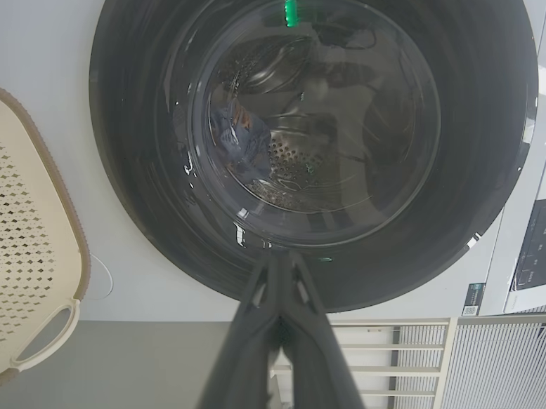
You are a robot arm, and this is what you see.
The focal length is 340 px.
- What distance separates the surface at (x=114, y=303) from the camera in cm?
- 56.9cm
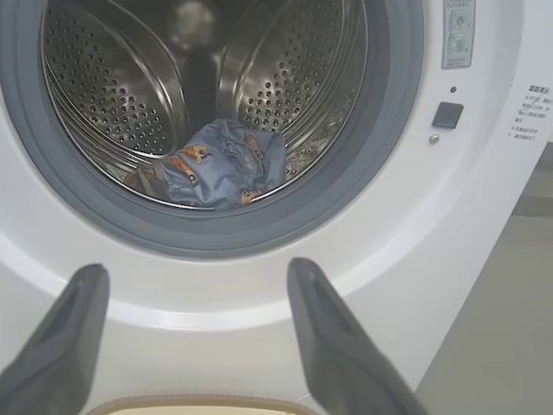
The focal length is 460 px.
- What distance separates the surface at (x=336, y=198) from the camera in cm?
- 43.4cm
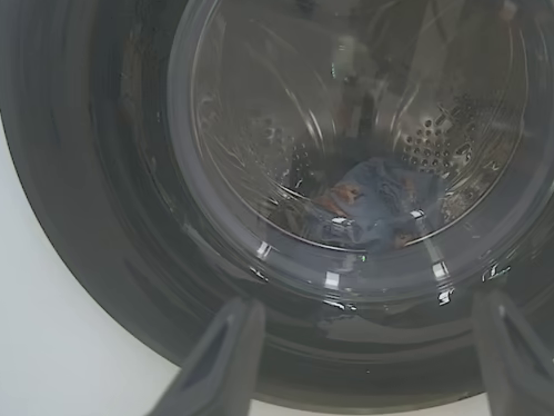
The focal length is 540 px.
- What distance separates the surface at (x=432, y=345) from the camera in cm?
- 43.0cm
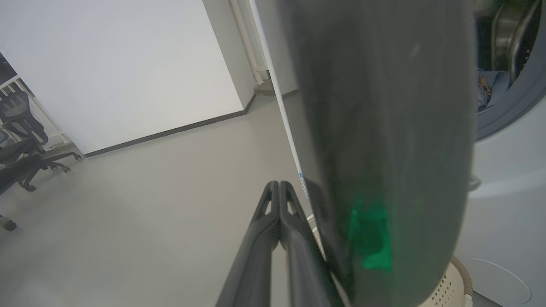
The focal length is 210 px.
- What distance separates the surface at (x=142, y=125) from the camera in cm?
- 187.8cm
